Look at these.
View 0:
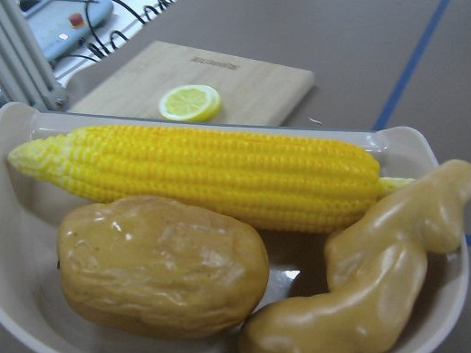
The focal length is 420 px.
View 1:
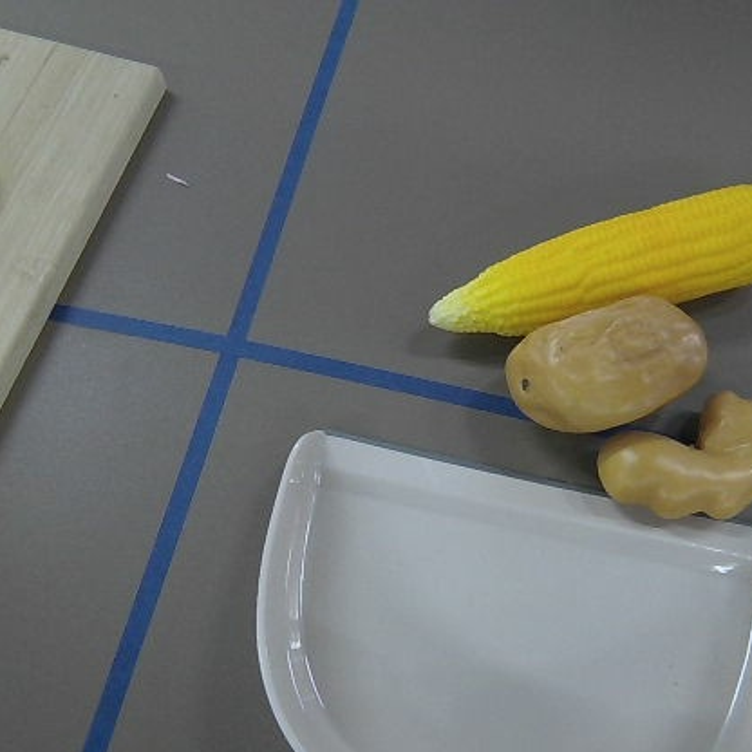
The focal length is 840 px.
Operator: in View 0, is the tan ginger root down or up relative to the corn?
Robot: down
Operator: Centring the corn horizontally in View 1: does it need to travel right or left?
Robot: left
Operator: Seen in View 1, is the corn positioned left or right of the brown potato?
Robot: right
